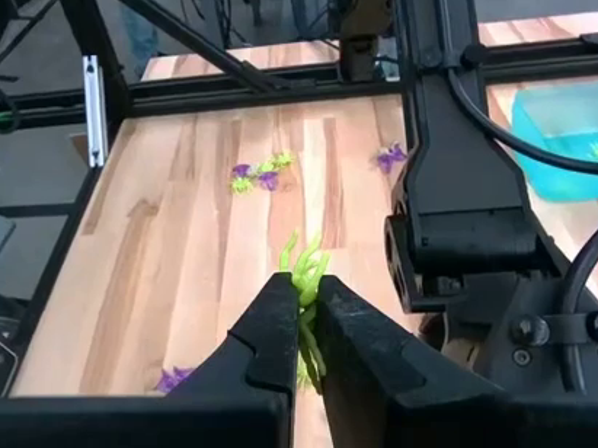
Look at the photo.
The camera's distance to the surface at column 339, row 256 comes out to 48.9 cm.
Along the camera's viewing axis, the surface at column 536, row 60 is 68.9 cm out.
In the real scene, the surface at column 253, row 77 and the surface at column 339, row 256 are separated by 32.3 cm, point to point.
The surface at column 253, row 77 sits 67.2 cm from the camera.
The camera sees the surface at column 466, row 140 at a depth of 25.1 cm.
